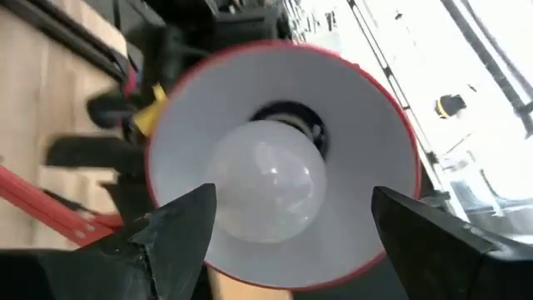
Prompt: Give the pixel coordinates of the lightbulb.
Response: (x=266, y=192)

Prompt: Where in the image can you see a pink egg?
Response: I can't see the pink egg here.

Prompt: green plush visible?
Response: No.

